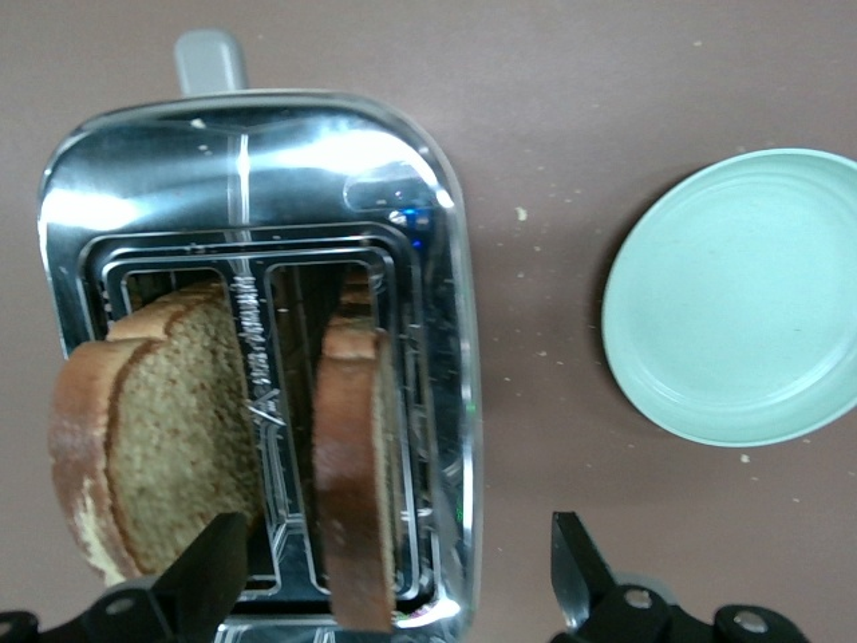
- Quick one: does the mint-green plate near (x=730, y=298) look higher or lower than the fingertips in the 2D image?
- In the 2D image, the mint-green plate near (x=730, y=298) appears higher than the fingertips.
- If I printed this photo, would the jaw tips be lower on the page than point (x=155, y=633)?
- No.
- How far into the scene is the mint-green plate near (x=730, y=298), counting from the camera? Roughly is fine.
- The camera is 35 cm from the mint-green plate.
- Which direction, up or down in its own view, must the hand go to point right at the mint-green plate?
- Up, in the camera frame.
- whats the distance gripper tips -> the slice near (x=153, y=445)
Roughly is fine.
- I estimate 8 cm.
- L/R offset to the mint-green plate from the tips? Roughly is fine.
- I'd say 21 cm to the right.
